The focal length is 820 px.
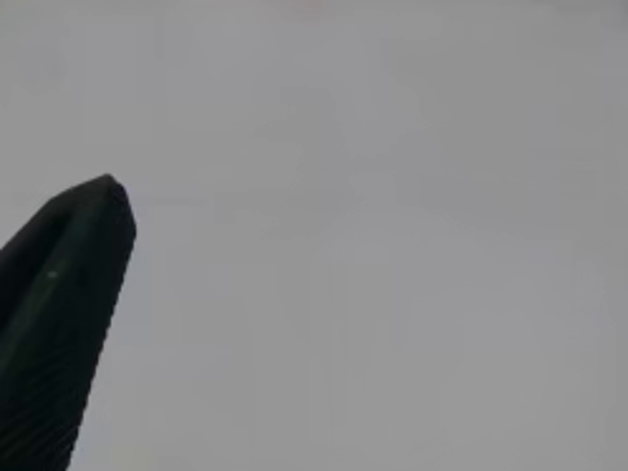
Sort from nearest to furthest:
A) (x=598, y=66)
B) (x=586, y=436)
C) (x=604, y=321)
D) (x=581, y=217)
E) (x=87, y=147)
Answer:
(x=586, y=436) < (x=604, y=321) < (x=581, y=217) < (x=87, y=147) < (x=598, y=66)

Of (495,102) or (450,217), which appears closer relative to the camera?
(450,217)

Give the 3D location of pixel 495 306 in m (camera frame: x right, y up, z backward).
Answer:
(0.067, -0.026, -0.298)

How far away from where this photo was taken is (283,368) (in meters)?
0.28

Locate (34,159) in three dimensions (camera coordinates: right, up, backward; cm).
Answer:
(-11.9, 3.2, -36.2)

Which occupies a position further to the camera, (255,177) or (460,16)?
(460,16)

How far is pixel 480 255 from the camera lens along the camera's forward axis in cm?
31.6

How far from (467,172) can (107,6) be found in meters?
0.23

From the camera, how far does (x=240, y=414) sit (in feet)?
0.88

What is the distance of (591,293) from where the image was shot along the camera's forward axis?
30.1 cm

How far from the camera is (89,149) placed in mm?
366

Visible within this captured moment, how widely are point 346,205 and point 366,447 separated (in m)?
0.11

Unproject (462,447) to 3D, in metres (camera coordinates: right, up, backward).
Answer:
(0.048, -0.067, -0.256)

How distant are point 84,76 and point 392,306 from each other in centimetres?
20.4

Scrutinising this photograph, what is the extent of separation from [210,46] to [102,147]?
0.09 meters

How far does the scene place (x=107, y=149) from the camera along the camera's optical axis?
0.37 meters

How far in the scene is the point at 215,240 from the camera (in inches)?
12.76

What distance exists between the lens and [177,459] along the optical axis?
25.5 centimetres

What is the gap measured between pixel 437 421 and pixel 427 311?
0.05 metres

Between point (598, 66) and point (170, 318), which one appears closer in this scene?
point (170, 318)

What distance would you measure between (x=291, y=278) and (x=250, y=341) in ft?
0.11

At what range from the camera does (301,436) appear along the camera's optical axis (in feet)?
0.85

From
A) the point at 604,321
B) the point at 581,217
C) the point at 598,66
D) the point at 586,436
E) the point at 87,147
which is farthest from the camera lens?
the point at 598,66
